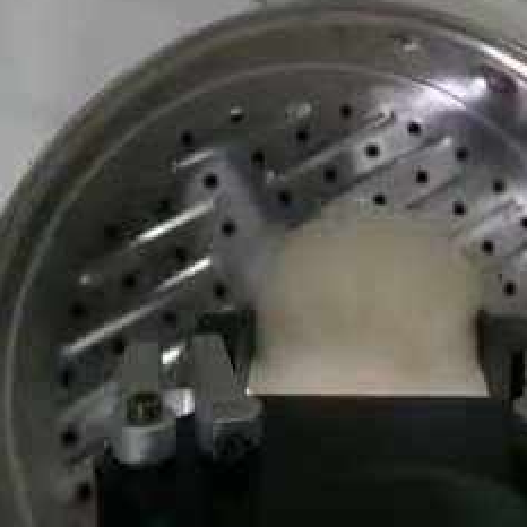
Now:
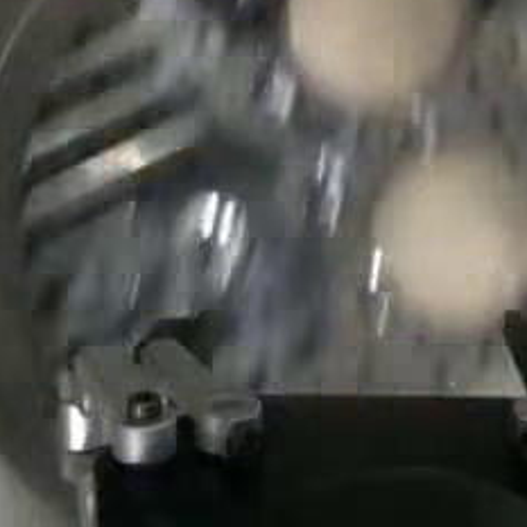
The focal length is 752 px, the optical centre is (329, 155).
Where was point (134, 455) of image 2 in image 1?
on the gripper
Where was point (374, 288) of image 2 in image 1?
hidden
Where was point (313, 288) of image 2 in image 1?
hidden
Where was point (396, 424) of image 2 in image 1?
on the gripper
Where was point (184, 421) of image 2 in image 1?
on the gripper
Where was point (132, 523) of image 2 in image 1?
on the gripper
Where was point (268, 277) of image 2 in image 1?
hidden
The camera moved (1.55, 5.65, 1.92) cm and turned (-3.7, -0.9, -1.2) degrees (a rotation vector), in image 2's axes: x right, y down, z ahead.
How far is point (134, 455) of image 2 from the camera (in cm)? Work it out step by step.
Same point in image 1: it moves with the camera, so can't triangulate
Estimated depth ≈ 14.0 cm
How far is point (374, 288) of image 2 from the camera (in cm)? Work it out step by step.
Same point in image 1: hidden, so can't triangulate
Estimated depth ≈ 32.8 cm
